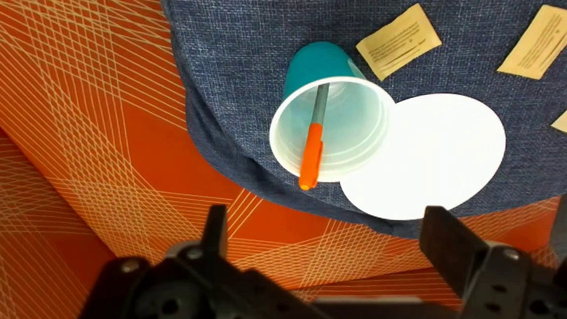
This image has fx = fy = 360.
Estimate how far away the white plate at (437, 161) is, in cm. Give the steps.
Real size ≈ 18.4 cm
Edges: (387, 219), (474, 99)
Apparent size = √((474 − 387)² + (219 − 99)²) = 148 px
Distance = focal length × real size / apparent size = 360 × 18.4 / 148 = 44.8 cm
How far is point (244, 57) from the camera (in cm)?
35.9
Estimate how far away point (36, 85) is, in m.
0.662
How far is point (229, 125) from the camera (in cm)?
40.7
